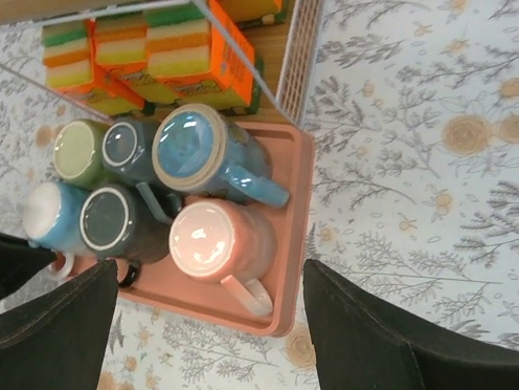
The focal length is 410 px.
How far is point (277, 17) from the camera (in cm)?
47.6
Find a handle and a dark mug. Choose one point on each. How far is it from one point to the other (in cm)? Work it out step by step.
Handle: at (250, 293), depth: about 42.5 cm
Dark mug: at (127, 141), depth: about 42.3 cm
Difference in the image plane: about 20.2 cm
Depth difference = 42.5 - 42.3 = 0.2 cm
Straight-line distance = sqrt(difference in the image plane^2 + depth difference^2) = sqrt(20.2^2 + 0.2^2) = 20.2 cm
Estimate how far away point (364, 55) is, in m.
0.448
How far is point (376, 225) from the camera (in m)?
0.419
